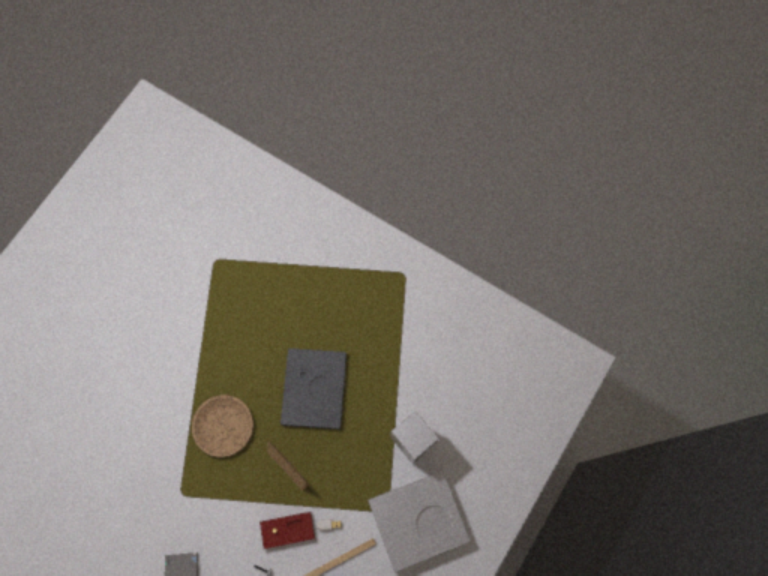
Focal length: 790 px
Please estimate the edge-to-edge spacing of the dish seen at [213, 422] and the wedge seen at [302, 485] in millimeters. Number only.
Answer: 29
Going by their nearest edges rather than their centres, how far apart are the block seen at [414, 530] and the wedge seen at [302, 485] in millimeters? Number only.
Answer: 81
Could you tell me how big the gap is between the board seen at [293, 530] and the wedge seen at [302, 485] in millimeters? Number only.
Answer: 28
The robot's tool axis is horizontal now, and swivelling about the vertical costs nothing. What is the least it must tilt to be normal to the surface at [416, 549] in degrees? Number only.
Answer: 89
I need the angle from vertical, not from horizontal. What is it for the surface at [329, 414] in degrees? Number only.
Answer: 90
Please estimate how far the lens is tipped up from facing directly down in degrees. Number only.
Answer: 16
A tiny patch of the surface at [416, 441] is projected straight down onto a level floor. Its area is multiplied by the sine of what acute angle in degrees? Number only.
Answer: 90
